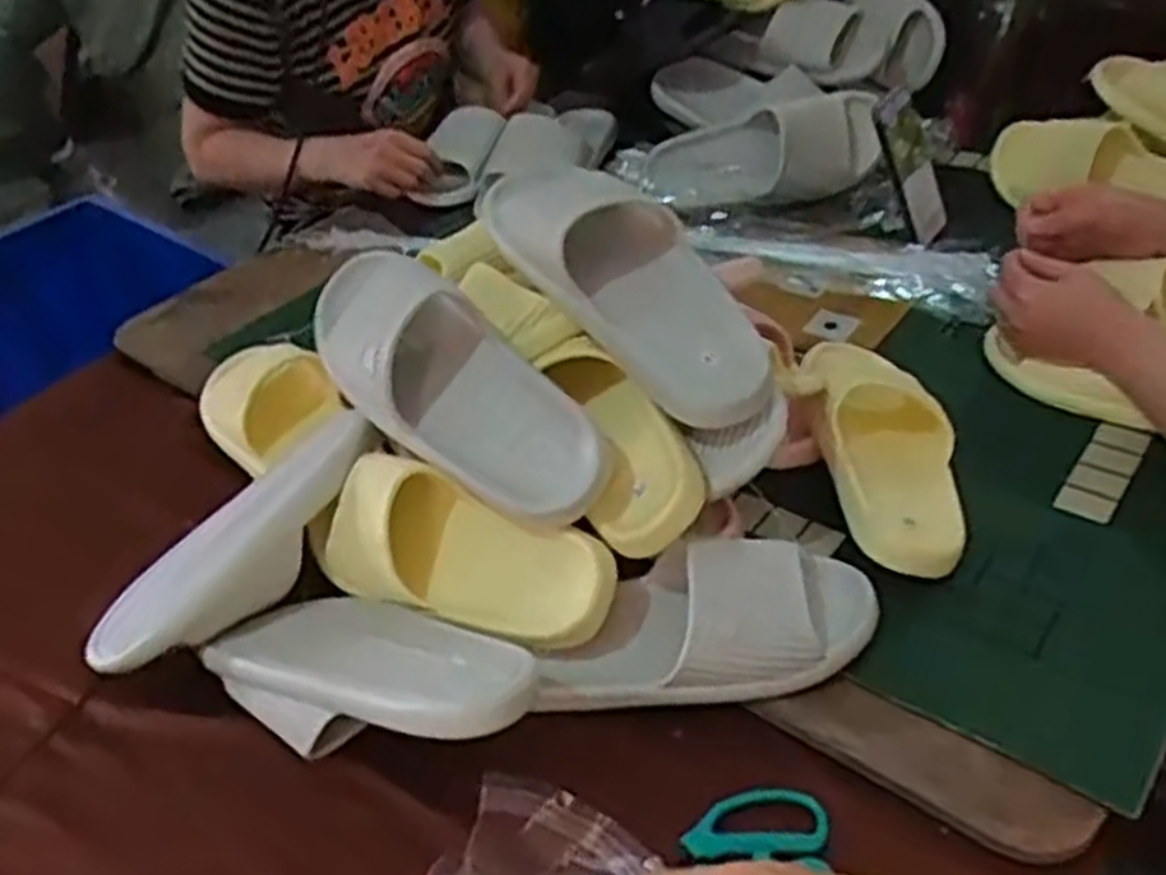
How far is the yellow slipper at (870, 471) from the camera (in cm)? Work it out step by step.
Opposite edges: (837, 342), (943, 577)
Actual span parallel to the image plane ≈ 19.7 cm
Span in the image = √((943 − 837)² + (577 − 342)²) = 258 px
Focal length ≈ 1020 px
Depth = focal length × actual span / span in the image = 1020 × 19.7 / 258 = 77.9 cm
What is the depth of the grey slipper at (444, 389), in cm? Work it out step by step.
Opposite edges: (333, 274), (585, 514)
Actual span parallel to the image plane ≈ 24.2 cm
Span in the image = √((585 − 333)² + (514 − 274)²) = 348 px
Depth = focal length × actual span / span in the image = 1020 × 24.2 / 348 = 70.9 cm
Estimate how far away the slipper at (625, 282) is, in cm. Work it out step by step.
Opposite edges: (519, 174), (764, 408)
Actual span parallel to the image plane ≈ 24.5 cm
Span in the image = √((764 − 519)² + (408 − 174)²) = 339 px
Depth = focal length × actual span / span in the image = 1020 × 24.5 / 339 = 73.7 cm
